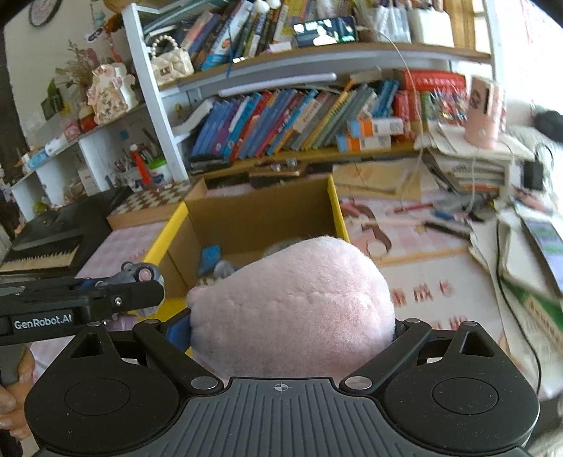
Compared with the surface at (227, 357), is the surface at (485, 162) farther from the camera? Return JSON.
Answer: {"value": true}
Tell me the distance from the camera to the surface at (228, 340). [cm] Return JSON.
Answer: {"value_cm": 8.9}
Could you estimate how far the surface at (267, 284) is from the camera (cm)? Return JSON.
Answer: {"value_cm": 9.3}
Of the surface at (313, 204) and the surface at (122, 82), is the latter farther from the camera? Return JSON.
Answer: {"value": true}
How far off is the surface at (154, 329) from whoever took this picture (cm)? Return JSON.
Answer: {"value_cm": 8.3}
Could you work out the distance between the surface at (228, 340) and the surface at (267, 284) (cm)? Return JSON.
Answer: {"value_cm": 2.5}
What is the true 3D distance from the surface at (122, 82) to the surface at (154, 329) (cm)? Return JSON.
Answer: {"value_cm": 76.5}
